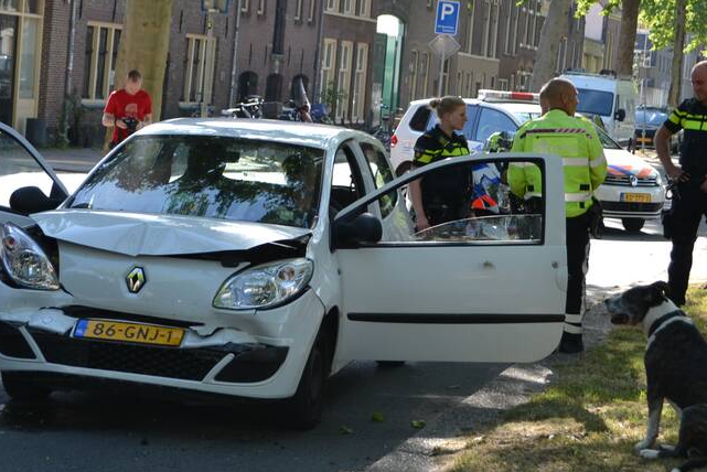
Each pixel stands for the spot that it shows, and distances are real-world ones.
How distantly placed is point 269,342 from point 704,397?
1.89 metres

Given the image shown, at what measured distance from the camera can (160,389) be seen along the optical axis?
698cm

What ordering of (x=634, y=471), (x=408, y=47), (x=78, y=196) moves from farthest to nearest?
(x=408, y=47) > (x=78, y=196) > (x=634, y=471)

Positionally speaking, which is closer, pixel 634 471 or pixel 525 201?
pixel 634 471

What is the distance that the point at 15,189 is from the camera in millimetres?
8487

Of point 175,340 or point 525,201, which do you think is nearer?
point 175,340

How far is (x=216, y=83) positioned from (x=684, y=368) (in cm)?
3554

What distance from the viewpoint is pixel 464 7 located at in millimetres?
65251

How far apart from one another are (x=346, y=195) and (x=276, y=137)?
1.81ft

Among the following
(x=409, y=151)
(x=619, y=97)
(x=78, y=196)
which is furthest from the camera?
(x=619, y=97)

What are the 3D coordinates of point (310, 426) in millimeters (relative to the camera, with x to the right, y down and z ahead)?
(-203, 897, 7441)

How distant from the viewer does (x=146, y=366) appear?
23.0 ft

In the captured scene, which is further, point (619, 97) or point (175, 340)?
point (619, 97)

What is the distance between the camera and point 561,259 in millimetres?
7864

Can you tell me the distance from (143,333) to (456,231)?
178cm

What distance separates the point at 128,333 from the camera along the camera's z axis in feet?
23.0

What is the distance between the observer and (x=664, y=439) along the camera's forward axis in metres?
7.25

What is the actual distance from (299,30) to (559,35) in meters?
15.4

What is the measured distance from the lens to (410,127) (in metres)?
21.0

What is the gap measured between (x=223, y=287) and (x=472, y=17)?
61.5 meters

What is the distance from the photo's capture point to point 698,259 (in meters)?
17.9

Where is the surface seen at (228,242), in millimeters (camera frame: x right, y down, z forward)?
(-567, 27, 7133)

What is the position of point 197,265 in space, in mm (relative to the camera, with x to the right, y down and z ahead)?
(-700, 131, 7065)
